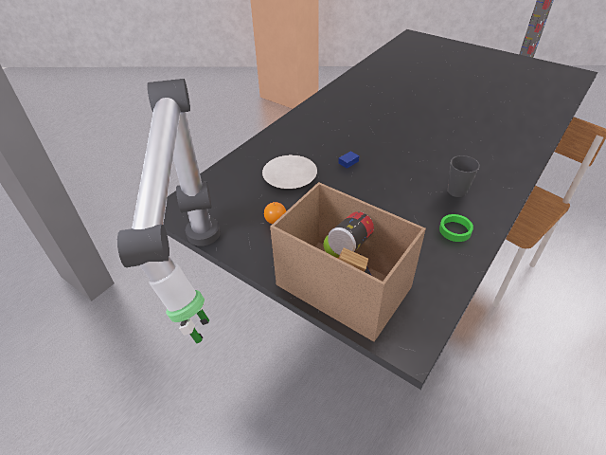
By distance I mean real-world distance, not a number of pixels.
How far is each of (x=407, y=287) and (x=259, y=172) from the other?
0.68 m

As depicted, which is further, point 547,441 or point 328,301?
point 547,441

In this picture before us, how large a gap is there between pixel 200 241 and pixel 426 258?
2.128ft

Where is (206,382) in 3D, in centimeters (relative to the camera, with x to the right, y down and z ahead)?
(-42.8, 69.0, 195.1)

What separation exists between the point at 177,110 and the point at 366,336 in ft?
2.26

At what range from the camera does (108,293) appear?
2318 millimetres

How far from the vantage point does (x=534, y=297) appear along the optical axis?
223.8 cm

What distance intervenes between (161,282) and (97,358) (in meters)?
1.44

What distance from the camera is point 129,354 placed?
6.749 feet

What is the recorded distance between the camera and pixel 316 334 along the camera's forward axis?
2.11 meters

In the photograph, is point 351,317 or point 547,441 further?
point 547,441

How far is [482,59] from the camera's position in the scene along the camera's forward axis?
2.14m

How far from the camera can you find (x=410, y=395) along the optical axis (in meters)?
1.89

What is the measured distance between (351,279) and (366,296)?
51 mm

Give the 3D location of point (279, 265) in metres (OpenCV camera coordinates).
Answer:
(-0.059, 0.097, 1.107)

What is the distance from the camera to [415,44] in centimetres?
228.7

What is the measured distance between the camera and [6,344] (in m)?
2.11

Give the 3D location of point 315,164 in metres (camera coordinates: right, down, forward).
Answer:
(0.046, -0.224, 1.560)

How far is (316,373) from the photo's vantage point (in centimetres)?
197.1

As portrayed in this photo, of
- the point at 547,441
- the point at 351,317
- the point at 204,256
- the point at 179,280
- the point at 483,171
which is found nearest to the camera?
the point at 179,280

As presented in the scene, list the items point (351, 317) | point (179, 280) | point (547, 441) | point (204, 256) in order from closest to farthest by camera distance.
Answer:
1. point (179, 280)
2. point (351, 317)
3. point (204, 256)
4. point (547, 441)

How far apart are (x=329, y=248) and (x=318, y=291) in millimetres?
111

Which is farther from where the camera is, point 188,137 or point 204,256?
point 204,256
